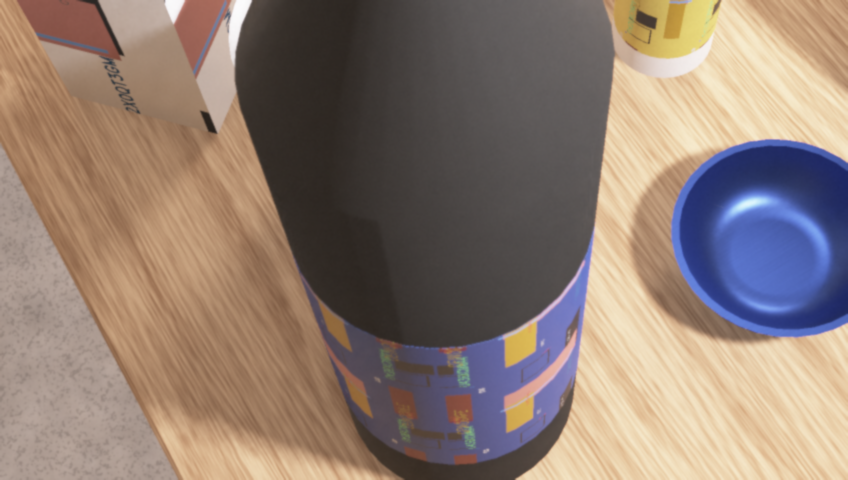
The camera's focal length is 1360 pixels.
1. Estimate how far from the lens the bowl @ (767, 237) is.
0.537 metres.
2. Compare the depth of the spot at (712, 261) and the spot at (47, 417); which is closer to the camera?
The spot at (712, 261).
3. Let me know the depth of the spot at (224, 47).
0.557 metres.
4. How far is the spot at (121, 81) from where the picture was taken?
0.559 metres.
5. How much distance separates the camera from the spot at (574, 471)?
0.506 metres.
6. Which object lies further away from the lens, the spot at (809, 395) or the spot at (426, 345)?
The spot at (809, 395).
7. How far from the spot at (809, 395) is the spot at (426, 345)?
0.211 metres.
